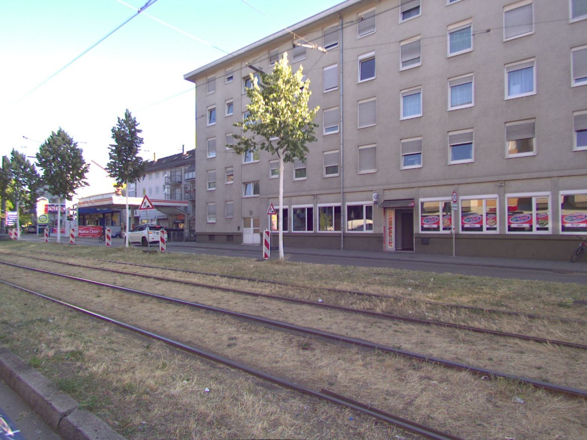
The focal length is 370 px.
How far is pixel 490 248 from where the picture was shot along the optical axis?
59.3 ft

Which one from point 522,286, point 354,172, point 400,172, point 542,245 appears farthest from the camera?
point 354,172

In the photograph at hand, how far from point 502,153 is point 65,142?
2760 cm

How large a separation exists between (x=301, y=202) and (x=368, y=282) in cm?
1620

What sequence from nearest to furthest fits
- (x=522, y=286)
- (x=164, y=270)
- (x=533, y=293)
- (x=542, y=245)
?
1. (x=533, y=293)
2. (x=522, y=286)
3. (x=164, y=270)
4. (x=542, y=245)

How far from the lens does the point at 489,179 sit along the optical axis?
18.1 meters

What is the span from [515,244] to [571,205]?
263 cm

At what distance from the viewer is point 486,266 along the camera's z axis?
603 inches

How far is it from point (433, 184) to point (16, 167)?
33.2 metres

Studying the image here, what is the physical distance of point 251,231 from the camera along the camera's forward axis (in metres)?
28.0

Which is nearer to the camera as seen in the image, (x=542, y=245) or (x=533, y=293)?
(x=533, y=293)

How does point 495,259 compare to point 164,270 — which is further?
point 495,259

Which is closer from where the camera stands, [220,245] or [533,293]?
[533,293]

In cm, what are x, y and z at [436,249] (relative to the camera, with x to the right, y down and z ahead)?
(744, 152, 1963)

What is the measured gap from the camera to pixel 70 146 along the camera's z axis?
85.5 feet

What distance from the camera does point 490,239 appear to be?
18.1m

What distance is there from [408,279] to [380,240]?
12.4 meters

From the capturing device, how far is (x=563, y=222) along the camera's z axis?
16.5 m

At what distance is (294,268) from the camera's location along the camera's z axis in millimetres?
11712

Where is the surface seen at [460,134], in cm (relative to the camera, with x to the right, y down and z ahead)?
(842, -420, 1902)

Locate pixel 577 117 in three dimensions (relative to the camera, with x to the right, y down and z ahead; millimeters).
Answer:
(12080, -4267, 16310)

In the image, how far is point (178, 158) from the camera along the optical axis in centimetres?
6512

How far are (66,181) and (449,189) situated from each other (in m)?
24.4
